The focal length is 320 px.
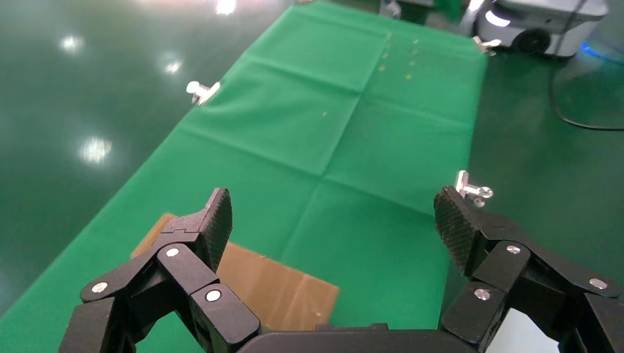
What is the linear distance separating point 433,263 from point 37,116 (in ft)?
2.794

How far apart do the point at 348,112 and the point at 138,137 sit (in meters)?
0.461

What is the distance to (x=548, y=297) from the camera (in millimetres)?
98

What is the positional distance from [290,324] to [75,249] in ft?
1.500

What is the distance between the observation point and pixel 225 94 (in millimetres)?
741

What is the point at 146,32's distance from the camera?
0.869 m

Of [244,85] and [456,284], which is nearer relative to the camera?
[456,284]

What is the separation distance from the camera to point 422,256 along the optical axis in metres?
0.568

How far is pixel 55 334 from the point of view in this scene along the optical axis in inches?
17.74

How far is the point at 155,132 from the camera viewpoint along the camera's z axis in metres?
0.685

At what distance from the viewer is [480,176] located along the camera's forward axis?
27.38 inches

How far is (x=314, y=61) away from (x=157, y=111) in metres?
0.405

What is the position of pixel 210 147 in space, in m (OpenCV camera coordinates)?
(-0.209, -0.068, 0.655)

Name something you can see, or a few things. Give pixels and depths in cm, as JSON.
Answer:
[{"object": "box", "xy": [272, 291], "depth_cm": 26.7}]

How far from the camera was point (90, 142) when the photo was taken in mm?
652

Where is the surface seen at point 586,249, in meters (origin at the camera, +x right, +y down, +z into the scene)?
(0.540, 0.137, 0.627)

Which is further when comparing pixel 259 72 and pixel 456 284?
pixel 259 72
